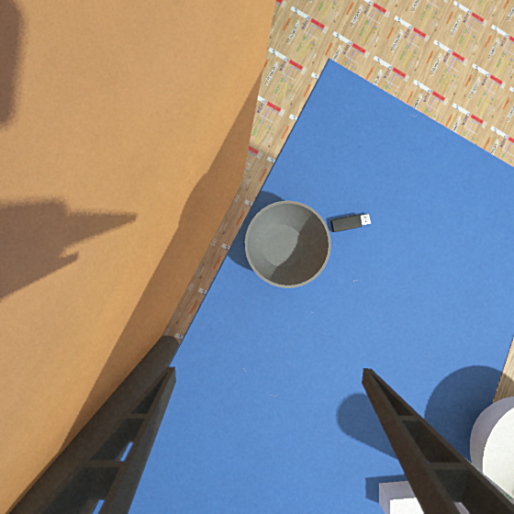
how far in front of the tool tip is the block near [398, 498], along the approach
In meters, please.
0.179m
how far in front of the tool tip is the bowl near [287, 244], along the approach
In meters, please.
0.267m
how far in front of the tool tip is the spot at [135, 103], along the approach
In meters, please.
0.095m
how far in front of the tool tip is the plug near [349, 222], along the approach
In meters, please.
0.276m
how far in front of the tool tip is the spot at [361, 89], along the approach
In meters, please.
0.329m
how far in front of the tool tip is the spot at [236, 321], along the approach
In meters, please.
0.241m
